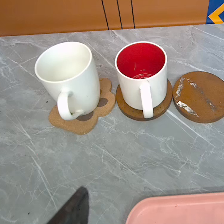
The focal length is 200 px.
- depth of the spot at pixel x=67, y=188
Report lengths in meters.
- approx. 0.330 meters
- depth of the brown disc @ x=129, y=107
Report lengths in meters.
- approx. 0.367 meters
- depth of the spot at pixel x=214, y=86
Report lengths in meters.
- approx. 0.349 meters
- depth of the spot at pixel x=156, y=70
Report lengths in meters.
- approx. 0.346 meters
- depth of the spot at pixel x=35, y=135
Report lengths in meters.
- approx. 0.393 meters
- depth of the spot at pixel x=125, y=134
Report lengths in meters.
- approx. 0.353 meters
